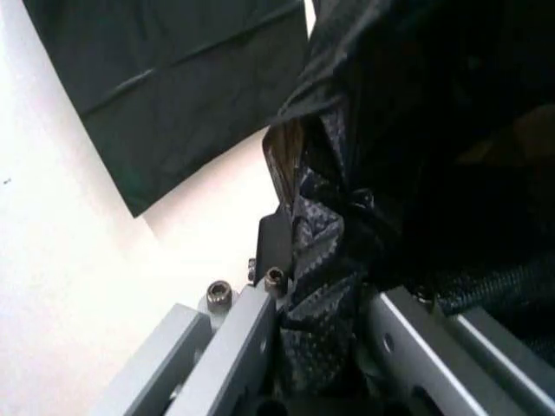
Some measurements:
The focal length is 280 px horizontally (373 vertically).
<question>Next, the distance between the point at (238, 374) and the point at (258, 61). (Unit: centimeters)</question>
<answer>Around 38.4 cm.</answer>
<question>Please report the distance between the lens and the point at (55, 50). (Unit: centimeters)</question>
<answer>28.4 cm, roughly.</answer>
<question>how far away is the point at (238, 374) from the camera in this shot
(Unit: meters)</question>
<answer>Its depth is about 0.066 m.</answer>
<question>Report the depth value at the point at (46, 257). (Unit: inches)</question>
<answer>I'd say 15.1 in.</answer>
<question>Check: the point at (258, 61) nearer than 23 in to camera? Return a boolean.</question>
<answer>true</answer>
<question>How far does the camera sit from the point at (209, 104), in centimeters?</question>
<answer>Estimated at 39.0 cm.</answer>
